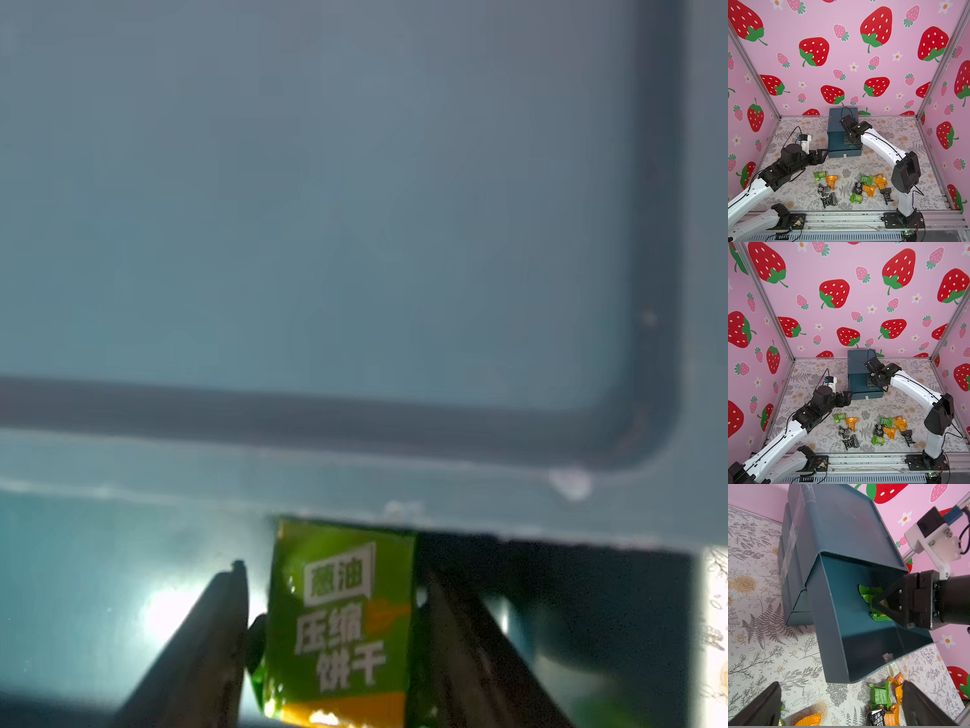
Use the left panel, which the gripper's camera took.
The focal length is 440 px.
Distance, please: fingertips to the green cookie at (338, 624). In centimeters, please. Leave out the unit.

1.0

